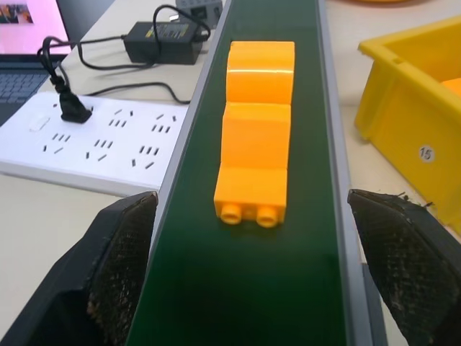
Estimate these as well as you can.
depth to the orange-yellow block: 123 mm
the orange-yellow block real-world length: 82 mm
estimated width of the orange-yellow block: 29 mm
